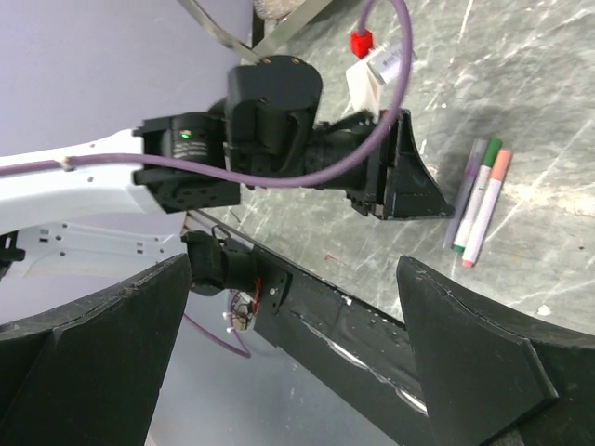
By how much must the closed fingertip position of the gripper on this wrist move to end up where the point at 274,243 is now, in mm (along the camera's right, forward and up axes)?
(-44, 459, -19)

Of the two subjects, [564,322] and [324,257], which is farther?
[324,257]

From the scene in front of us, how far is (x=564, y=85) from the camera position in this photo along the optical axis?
0.340 m

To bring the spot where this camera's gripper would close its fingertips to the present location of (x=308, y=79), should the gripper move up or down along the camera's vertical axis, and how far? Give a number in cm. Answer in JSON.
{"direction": "up", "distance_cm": 11.9}

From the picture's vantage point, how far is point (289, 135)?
0.873ft

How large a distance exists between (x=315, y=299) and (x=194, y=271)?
174 mm

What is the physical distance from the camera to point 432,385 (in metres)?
0.110

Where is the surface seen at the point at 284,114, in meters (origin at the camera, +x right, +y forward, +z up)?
(-0.014, 0.246, 0.072)

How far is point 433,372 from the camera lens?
109 mm

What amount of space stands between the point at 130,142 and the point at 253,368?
0.427 metres

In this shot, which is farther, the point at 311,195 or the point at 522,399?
the point at 311,195

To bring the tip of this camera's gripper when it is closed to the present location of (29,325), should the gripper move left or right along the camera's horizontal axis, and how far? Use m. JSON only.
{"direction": "left", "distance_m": 0.054}

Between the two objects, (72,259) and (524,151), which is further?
(72,259)

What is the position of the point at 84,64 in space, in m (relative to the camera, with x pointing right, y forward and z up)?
(-0.392, 0.642, 0.278)

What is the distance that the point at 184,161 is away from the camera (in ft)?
0.908

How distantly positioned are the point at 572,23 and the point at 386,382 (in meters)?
0.413

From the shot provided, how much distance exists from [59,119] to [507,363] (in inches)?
30.27

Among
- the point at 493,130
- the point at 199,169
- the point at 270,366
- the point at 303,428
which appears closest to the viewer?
the point at 199,169

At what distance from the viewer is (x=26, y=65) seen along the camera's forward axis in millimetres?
593

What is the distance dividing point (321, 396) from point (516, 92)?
42.7 cm

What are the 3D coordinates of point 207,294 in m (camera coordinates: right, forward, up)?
(-0.150, 0.566, -0.113)

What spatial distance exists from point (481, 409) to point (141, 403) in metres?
0.093

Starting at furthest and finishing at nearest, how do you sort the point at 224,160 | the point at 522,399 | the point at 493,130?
1. the point at 493,130
2. the point at 224,160
3. the point at 522,399

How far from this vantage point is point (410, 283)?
0.438 ft

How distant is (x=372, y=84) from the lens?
30.9cm

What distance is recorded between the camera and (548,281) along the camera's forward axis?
12.76 inches

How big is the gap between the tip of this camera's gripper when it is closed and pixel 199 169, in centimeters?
15.6
